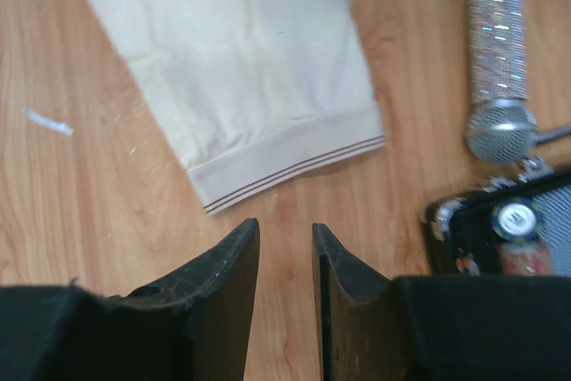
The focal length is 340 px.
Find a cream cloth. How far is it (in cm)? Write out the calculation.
Position in the image: (248, 67)
Edge pixels: (150, 107), (354, 26)
Span in the image = √((354 - 150)² + (107 - 26)²) = 219 px
True span ≈ 16.4 cm
Depth = focal length × true span / span in the image = 340 × 16.4 / 219 = 25.5 cm
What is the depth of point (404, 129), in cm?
29.1
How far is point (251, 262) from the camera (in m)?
0.136
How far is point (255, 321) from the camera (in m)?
0.260
